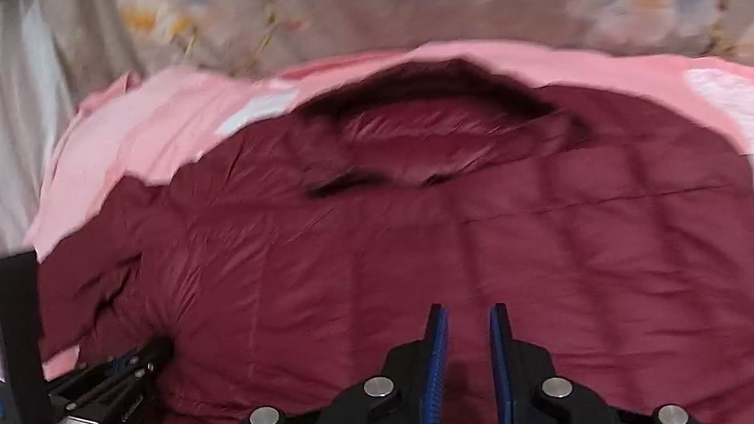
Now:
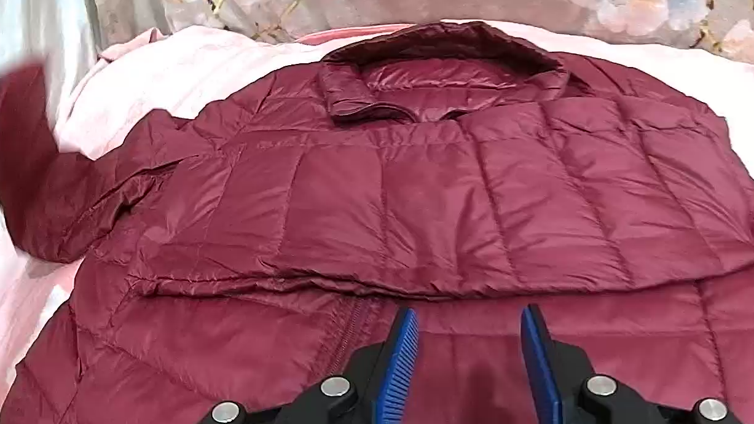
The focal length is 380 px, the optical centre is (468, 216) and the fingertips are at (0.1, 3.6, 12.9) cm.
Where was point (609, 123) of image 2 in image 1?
[617, 189]
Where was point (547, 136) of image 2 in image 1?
[542, 211]
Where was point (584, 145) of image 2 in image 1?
[588, 222]
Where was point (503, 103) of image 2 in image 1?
[494, 161]
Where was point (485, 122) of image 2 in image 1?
[470, 193]
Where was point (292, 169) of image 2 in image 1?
[259, 266]
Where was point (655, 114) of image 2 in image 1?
[673, 171]
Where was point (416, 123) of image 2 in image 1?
[395, 192]
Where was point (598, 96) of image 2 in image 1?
[604, 144]
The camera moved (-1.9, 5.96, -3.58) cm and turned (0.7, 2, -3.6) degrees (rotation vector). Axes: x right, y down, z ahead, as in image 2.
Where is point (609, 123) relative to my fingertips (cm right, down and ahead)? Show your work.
In image 1: (617, 189)
Lens distortion: small
Corrected for the turn = (617, 189) rotated by (-0.7, -2, 3.6) degrees = (603, 203)
Disparity in y = 203 - 123 = 80 px
Pixels from centre = 203 - 216 = -13 px
Depth = (focal length × move down - pixels from centre × move ahead) / disparity = (380 × 5.96 - (-13) × (-3.58)) / 80 = (2264.8 - 46.54) / 80 = 2218.26 / 80 = 27.7 cm
Right of the camera ≈ 11.0 cm
Down from the camera ≈ -7.2 cm
Offset = (right, down, depth) - fingertips = (11.0, -7.2, 27.7) - (0.1, 3.6, 12.9) = (10.9, -10.8, 14.8) cm
Between the fingers? no
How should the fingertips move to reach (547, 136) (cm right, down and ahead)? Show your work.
In image 1: (542, 211)
Lens distortion: small
Corrected for the turn = (542, 211) rotated by (-0.7, -2, 3.6) degrees = (528, 220)
Disparity in y = 220 - 136 = 84 px
Pixels from centre = 220 - 216 = 4 px
Depth = (focal length × move down - pixels from centre × move ahead) / disparity = (380 × 5.96 - 4 × (-3.58)) / 84 = (2264.8 - (-14.32)) / 84 = 2279.12 / 84 = 27.1 cm
Right of the camera ≈ 5.8 cm
Down from the camera ≈ -5.9 cm
Offset = (right, down, depth) - fingertips = (5.8, -5.9, 27.1) - (0.1, 3.6, 12.9) = (5.7, -9.5, 14.2) cm
Between the fingers? no
